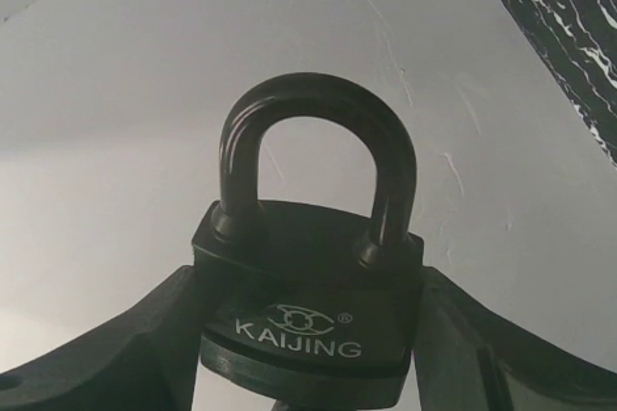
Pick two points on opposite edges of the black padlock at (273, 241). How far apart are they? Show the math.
Real size: about 5.6 cm
Opposite edges: (193, 241), (422, 241)
Size in the image = 422 - 193 = 229 px
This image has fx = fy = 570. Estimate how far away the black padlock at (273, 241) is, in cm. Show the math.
Distance from the camera = focal length * real size / size in the image = 570 * 5.6 / 229 = 13.9 cm
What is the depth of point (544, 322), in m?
0.719
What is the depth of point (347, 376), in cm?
13.8
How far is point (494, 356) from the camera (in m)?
0.085
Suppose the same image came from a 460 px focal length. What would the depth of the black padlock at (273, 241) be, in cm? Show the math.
Distance from the camera = focal length * real size / size in the image = 460 * 5.6 / 229 = 11.2 cm
